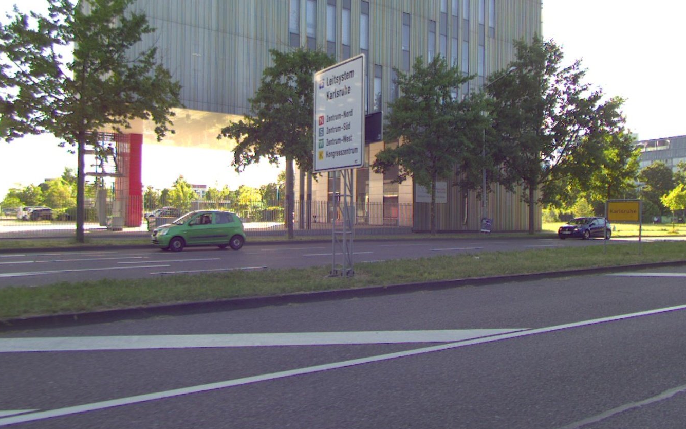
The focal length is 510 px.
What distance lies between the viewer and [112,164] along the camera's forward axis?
40494 mm

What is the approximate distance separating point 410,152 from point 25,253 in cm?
2061

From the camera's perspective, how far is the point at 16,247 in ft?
56.0

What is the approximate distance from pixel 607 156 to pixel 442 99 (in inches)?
724

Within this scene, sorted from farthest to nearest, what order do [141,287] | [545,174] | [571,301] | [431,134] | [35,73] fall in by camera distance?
[545,174], [431,134], [35,73], [571,301], [141,287]

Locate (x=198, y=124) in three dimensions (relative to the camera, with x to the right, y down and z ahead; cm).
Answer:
(-1061, -628, 3606)

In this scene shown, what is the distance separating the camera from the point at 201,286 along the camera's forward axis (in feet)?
24.6

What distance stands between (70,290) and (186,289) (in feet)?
5.30

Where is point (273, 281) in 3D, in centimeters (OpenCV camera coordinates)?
(-111, 101, 792)

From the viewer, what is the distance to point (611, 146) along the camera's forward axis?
1468 inches

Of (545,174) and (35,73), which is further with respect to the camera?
(545,174)

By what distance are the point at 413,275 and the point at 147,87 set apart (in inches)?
614

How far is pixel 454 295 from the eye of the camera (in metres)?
8.50

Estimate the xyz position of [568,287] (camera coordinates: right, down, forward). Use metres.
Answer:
(4.07, 1.27, 9.60)

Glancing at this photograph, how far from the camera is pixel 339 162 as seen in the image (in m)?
9.67

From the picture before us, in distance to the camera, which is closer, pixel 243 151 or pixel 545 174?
pixel 243 151

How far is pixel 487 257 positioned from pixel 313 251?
5611 mm

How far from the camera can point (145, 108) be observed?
23.2 m

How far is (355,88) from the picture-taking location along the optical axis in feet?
30.7

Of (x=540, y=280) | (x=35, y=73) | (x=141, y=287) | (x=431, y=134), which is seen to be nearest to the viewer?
(x=141, y=287)

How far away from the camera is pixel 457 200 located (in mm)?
42731

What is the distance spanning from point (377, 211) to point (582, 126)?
16.0m

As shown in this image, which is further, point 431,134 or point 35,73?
point 431,134
